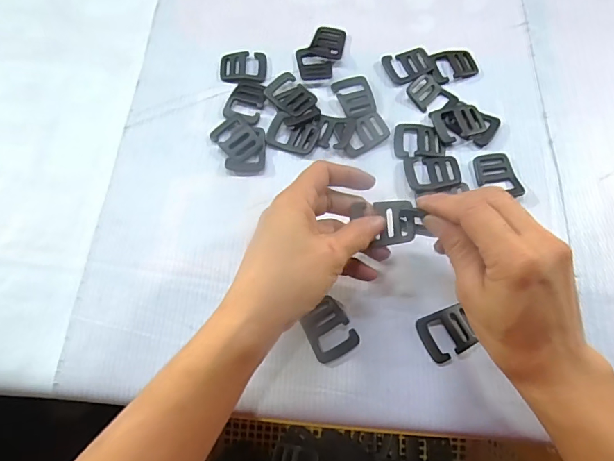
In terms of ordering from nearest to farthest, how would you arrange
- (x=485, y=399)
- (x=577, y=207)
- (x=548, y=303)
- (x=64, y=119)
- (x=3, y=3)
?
(x=548, y=303) < (x=485, y=399) < (x=577, y=207) < (x=64, y=119) < (x=3, y=3)

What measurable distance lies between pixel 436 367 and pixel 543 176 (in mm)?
181

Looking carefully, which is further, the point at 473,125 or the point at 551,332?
the point at 473,125

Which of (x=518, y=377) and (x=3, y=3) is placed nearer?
(x=518, y=377)

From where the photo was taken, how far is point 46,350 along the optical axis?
0.304 m

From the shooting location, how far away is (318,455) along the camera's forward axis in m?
0.392

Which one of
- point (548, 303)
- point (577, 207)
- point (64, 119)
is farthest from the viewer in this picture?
point (64, 119)

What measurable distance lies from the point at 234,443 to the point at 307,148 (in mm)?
287

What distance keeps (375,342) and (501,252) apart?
121 mm

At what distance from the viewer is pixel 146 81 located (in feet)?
1.288

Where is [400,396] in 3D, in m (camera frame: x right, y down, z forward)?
(0.065, 0.114, 0.293)

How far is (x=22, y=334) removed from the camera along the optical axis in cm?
31.1

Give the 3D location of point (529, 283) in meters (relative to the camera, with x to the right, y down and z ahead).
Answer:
(0.114, 0.027, 0.217)

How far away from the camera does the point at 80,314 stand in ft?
1.028

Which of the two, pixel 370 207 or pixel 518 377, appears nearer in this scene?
pixel 518 377

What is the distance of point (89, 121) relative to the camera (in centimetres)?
37.9

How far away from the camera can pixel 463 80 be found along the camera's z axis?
1.272ft

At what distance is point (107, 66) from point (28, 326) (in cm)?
24.2

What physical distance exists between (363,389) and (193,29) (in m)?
0.362

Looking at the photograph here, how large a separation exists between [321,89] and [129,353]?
0.270 meters

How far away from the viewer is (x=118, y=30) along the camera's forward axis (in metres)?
0.413

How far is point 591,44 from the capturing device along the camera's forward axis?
40.0 cm

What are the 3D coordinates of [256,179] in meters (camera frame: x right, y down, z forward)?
(-0.042, -0.043, 0.354)
